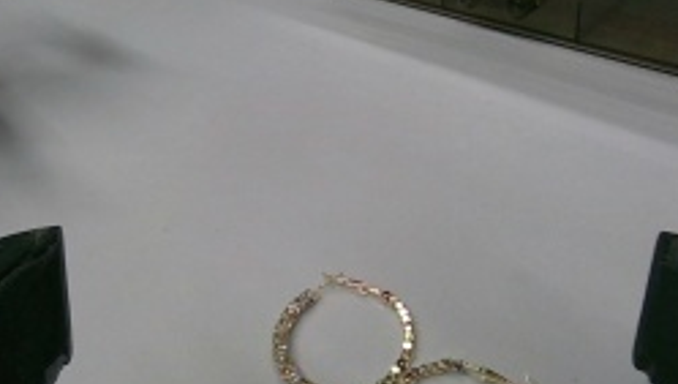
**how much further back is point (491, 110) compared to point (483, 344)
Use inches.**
2.9

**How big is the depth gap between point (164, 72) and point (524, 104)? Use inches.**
3.4

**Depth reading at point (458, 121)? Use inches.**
9.6

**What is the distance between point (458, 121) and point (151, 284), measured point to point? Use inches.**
5.4

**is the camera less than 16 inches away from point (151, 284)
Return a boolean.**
true

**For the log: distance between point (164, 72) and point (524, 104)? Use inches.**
7.7

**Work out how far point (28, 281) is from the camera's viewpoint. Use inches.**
2.9

